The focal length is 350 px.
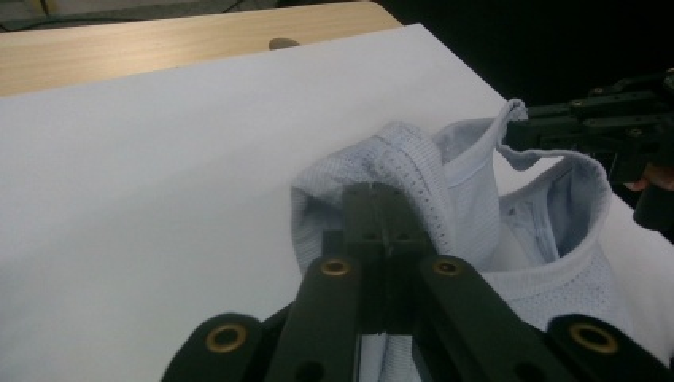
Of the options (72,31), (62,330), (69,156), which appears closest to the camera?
(62,330)

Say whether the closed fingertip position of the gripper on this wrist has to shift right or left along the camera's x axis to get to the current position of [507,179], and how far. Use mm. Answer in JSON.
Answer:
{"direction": "right", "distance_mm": 194}

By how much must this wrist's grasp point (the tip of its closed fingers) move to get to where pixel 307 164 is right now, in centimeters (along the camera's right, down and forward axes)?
(-3.7, -3.2, 20.4)

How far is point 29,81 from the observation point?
291 mm

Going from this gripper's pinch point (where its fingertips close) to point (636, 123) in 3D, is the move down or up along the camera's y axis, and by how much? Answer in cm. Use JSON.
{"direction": "up", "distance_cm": 4.8}

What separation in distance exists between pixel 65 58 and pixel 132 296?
25.1 cm

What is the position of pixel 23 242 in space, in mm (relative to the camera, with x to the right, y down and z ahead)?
(-191, 31, 208)

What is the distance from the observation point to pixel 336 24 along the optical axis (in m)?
0.517

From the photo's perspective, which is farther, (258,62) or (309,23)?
(309,23)

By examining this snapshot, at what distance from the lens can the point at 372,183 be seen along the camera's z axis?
0.347ft

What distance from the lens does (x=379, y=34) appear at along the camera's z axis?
0.505 m

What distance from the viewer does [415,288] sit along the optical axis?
2.87 inches

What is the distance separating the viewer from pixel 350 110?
0.383 m

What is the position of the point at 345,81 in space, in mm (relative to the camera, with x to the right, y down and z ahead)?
(10, -130, 411)

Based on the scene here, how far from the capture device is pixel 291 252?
0.864 feet

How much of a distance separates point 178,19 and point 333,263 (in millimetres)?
435

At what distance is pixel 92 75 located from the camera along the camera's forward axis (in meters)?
0.318

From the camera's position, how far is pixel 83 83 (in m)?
0.283

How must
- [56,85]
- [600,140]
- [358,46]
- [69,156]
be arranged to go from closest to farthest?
[600,140] < [69,156] < [56,85] < [358,46]

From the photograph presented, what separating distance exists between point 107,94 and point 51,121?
1.84 inches

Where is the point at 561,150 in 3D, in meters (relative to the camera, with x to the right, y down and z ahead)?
(0.149, -0.027, 0.228)

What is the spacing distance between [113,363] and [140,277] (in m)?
0.050

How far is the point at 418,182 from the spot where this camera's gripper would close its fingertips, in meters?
0.022

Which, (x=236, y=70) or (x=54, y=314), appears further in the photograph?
(x=236, y=70)

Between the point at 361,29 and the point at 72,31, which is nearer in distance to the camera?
the point at 72,31

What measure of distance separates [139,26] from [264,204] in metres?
0.265

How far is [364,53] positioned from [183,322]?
38.7cm
